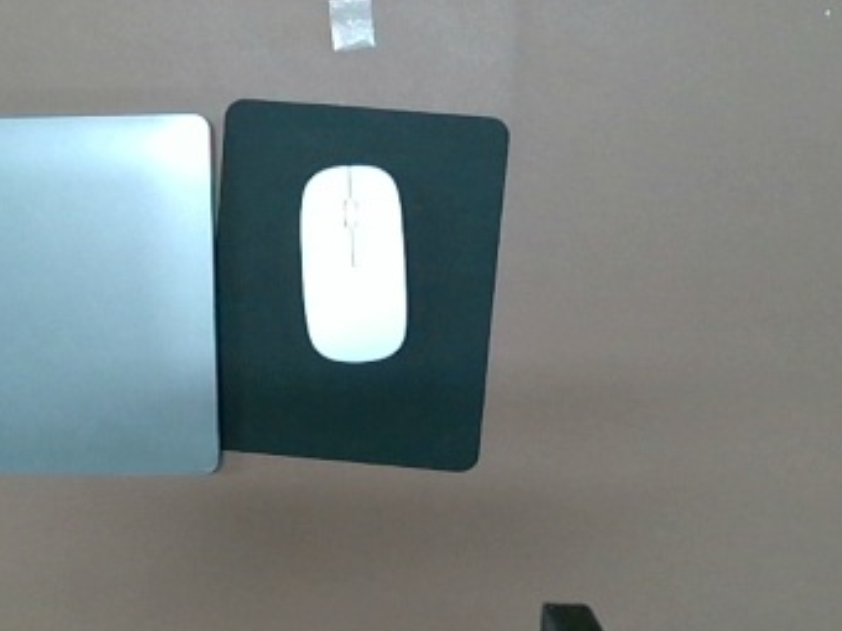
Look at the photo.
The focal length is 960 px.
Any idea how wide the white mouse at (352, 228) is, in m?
0.058 m
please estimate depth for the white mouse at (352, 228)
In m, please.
0.551 m
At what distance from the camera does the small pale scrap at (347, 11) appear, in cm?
54.2 cm
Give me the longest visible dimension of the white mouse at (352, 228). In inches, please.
4.4 in
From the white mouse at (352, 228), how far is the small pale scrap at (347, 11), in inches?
4.8 in
